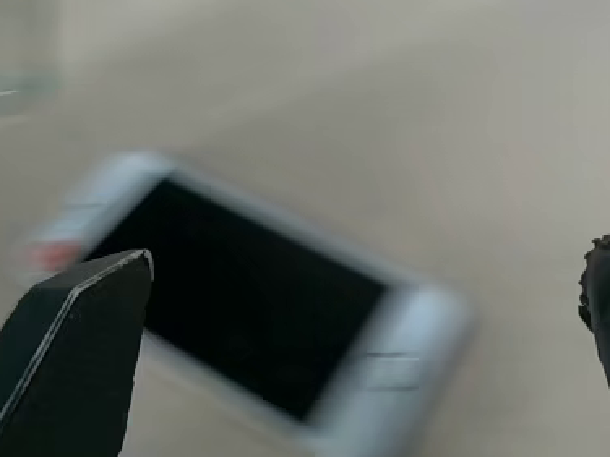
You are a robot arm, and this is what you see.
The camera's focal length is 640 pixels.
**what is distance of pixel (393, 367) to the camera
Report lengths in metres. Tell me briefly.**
The depth is 0.16 m.

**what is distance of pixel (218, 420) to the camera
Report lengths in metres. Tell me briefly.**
The depth is 0.15 m.

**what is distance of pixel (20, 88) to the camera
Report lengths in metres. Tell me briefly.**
The depth is 0.24 m.

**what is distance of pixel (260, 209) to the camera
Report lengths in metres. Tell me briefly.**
The depth is 0.20 m.

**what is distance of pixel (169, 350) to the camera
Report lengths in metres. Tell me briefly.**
The depth is 0.17 m.

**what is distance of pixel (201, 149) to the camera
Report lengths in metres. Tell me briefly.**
The depth is 0.21 m.

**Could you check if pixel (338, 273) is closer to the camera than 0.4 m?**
yep

